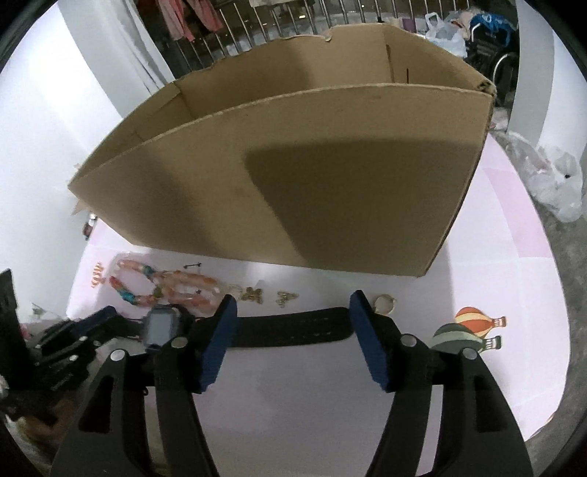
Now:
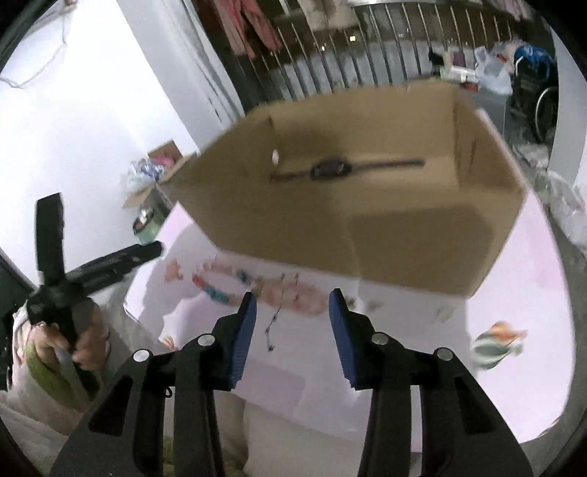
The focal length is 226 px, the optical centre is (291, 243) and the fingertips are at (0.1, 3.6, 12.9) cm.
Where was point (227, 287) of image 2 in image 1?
[138, 287]
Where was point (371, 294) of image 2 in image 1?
[296, 282]
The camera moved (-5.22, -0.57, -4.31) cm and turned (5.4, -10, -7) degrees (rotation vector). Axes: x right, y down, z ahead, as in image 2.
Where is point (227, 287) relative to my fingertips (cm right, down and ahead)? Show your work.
In image 1: (138, 287)
Lens distortion: too large to triangulate
Depth ≈ 24.6 cm
Right of the camera ≈ -7.2 cm
Down from the camera ≈ 5.0 cm
From the fingertips = (right, down, depth) - fingertips = (-7.2, 5.0, 24.6) - (0.1, 3.6, 12.9) = (-7.3, 1.4, 11.7) cm
Would closing now pinch that exact spot? no
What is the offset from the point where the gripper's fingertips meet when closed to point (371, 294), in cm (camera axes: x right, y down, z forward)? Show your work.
In image 1: (296, 282)
Lens distortion: too large to triangulate
Depth ≈ 18.1 cm
Right of the camera ≈ 6.8 cm
Down from the camera ≈ 4.4 cm
From the fingertips = (right, down, depth) - fingertips = (6.8, 4.4, 18.1) - (0.1, 3.6, 12.9) = (6.7, 0.8, 5.2) cm
Would closing now pinch that exact spot? no
